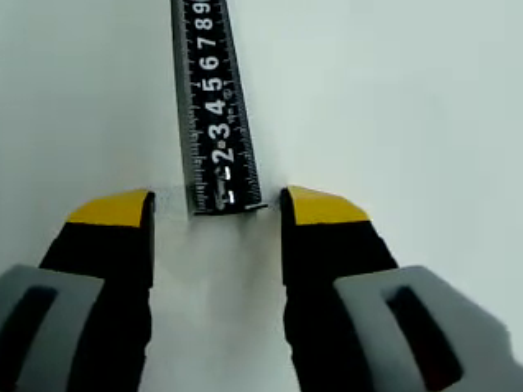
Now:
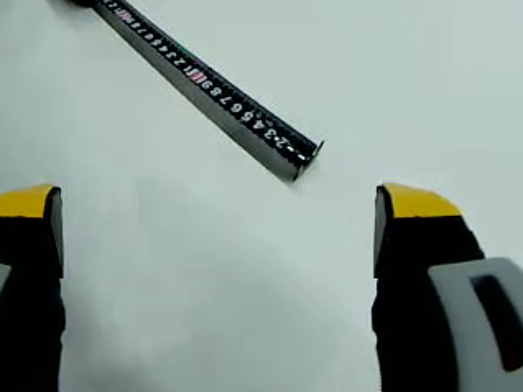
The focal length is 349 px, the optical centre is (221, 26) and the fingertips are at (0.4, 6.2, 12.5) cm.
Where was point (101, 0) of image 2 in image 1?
out of view
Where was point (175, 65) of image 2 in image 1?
out of view
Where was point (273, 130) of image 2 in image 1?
[228, 127]
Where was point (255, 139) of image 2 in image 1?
[193, 122]
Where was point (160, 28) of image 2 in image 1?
out of view
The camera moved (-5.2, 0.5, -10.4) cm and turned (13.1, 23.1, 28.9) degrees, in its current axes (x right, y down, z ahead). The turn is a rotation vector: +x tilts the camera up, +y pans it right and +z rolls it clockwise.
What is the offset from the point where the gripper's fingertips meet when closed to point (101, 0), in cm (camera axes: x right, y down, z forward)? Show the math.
In image 1: out of view, so can't triangulate
Depth by eye ≈ 31.9 cm
Right of the camera ≈ -11.6 cm
Down from the camera ≈ -2.5 cm
Offset = (right, down, depth) − fingertips = (-11.6, -2.5, 31.9) − (0.4, 6.2, 12.5) = (-12.0, -8.7, 19.4) cm
Between the fingers? no
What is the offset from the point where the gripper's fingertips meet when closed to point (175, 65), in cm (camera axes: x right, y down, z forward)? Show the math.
In image 1: out of view, so can't triangulate
Depth by eye ≈ 26.2 cm
Right of the camera = (x − centre x) × depth / focal length = (175 − 221) × 26.2 / 349 = -3.5 cm
Down from the camera = (y − centre y) × depth / focal length = (65 − 26) × 26.2 / 349 = 2.9 cm
Offset = (right, down, depth) − fingertips = (-3.5, 2.9, 26.2) − (0.4, 6.2, 12.5) = (-3.9, -3.3, 13.7) cm
Between the fingers? no
